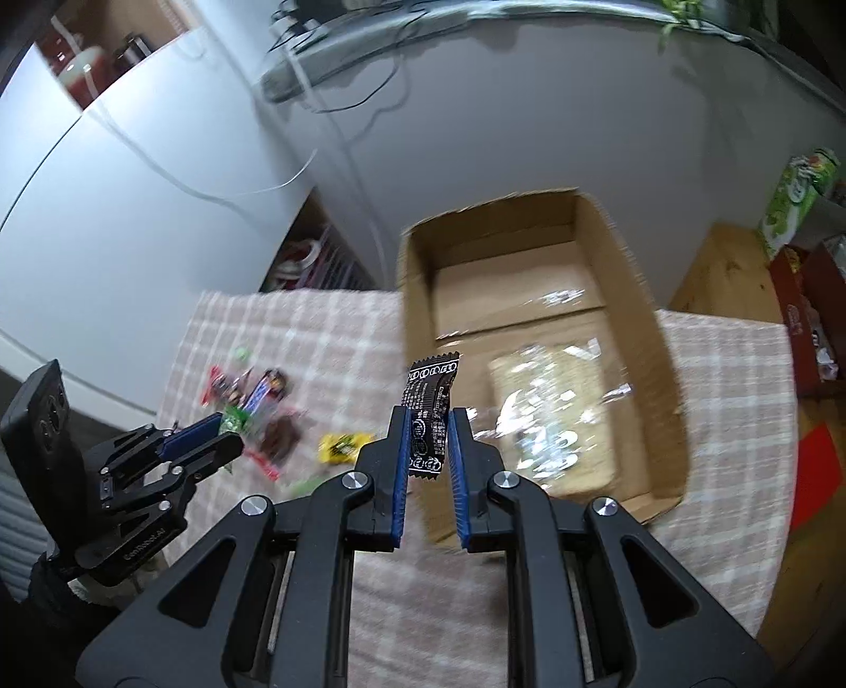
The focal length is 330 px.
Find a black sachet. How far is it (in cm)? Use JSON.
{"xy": [431, 412], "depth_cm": 12.4}
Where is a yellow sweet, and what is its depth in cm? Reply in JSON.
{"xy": [345, 448], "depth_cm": 26.3}
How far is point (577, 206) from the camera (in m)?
0.26
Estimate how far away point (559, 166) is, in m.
0.53
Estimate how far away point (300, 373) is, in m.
0.32
